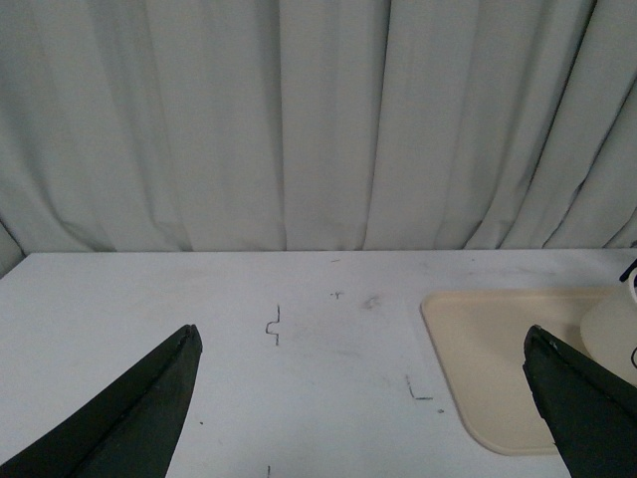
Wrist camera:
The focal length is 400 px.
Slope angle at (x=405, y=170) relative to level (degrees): 80 degrees
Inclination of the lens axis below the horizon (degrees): 30 degrees
